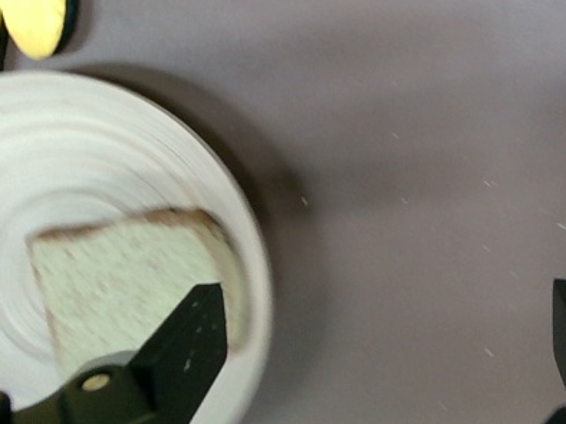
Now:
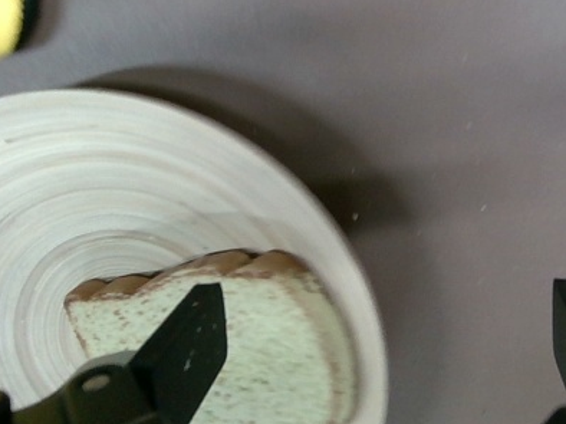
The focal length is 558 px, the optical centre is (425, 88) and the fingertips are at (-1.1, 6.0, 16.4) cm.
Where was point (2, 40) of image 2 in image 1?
[45, 45]
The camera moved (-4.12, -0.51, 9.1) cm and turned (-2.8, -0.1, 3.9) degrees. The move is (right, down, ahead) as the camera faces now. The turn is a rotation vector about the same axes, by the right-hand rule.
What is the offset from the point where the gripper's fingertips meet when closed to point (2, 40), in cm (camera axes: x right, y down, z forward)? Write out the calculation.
In image 1: (45, 45)
Lens distortion: small
Without the rotation = (45, 45) rotated by (2.8, 0.1, -3.9) degrees = (42, 44)
Disparity in x = 42 - 2 = 40 px
Pixels from centre = 42 - 425 = -383 px
Depth = (focal length * move right - pixels from centre * move ahead) / disparity = (558 * (-4.12) - (-383) * 9.1) / 40 = (-2298.96 - (-3485.3)) / 40 = 1186.34 / 40 = 29.7 cm
Right of the camera: about -22.8 cm
Down from the camera: about -2.6 cm
From the fingertips = (right, down, depth) - fingertips = (-22.8, -2.6, 29.7) - (-1.1, 6.0, 16.4) = (-21.7, -8.6, 13.3) cm
Would the fingertips close on that exact spot? no
